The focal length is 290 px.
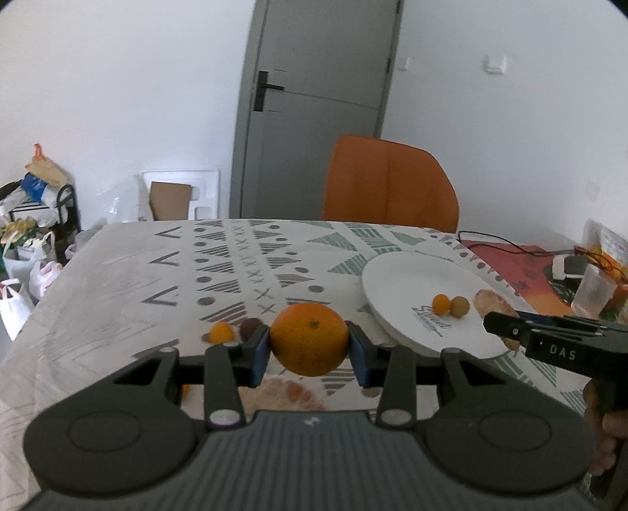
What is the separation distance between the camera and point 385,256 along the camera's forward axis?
1.254 feet

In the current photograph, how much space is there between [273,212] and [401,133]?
90.6cm

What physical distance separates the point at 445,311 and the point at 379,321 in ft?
0.35

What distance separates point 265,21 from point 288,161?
0.87m

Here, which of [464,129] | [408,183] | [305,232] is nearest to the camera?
[305,232]

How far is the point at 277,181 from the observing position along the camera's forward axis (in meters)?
1.68

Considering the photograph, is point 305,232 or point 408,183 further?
point 408,183

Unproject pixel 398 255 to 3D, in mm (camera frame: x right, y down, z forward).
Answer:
(121, -10, 394)

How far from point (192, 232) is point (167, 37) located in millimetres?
1455

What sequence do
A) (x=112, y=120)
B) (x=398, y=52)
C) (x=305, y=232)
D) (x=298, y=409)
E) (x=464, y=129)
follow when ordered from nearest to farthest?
(x=298, y=409) < (x=305, y=232) < (x=464, y=129) < (x=112, y=120) < (x=398, y=52)

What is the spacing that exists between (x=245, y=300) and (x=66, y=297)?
0.23 m

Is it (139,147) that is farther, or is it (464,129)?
(139,147)

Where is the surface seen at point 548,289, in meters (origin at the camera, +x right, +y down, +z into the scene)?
(0.522, 0.058, 0.485)

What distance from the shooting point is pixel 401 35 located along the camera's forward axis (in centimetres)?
135.7

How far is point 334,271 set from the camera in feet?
1.29

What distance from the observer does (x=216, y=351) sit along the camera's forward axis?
0.309 feet

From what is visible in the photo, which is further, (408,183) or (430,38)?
(430,38)

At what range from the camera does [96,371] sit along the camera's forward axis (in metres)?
0.19

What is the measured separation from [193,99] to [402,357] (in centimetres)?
167.4

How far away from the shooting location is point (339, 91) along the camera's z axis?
4.959 ft

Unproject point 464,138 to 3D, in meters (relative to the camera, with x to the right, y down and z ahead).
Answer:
(0.677, -0.549, 1.077)

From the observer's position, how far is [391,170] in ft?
2.77

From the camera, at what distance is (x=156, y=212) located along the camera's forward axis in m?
1.50
